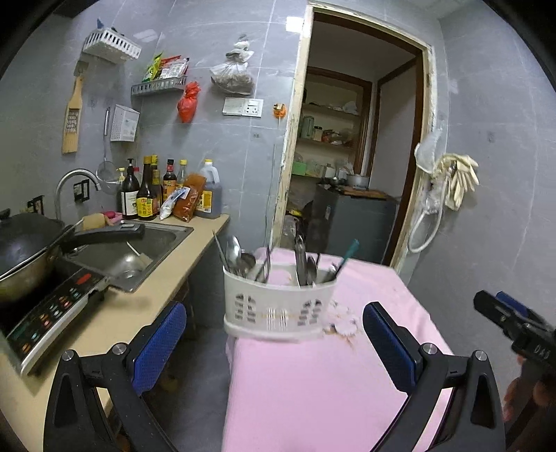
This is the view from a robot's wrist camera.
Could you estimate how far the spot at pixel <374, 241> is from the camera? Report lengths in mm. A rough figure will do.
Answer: 1396 millimetres.
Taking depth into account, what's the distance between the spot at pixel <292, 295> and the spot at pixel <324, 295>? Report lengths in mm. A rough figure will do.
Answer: 54 millimetres.
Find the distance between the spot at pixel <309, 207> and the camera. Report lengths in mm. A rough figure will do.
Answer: 1876 millimetres.
